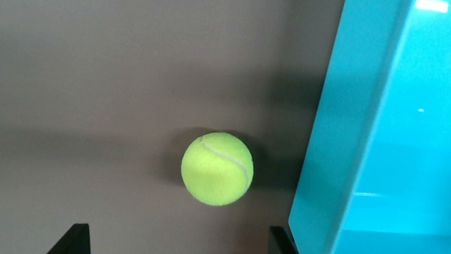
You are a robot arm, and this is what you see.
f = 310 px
The blue bin at [371, 211] lies to the gripper's right.
Before approaching the fuzzy yellow-green tennis ball at [218, 165], the arm must first move 0.026 m right and 0.011 m up.
Looking through the camera, the blue bin at [371, 211] is about 0.354 m away.
To be level with the fuzzy yellow-green tennis ball at [218, 165], the gripper must still advance 0.096 m.
